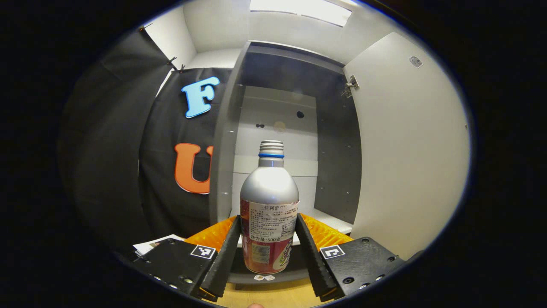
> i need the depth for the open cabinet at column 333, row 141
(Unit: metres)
about 0.432m
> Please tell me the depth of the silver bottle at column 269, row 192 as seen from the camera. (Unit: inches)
about 4.3in
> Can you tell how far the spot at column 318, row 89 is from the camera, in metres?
about 0.486m
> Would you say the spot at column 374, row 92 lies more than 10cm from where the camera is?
yep
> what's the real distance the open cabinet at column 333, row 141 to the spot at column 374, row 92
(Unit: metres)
about 0.238m
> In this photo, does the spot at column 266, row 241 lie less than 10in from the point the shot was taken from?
yep
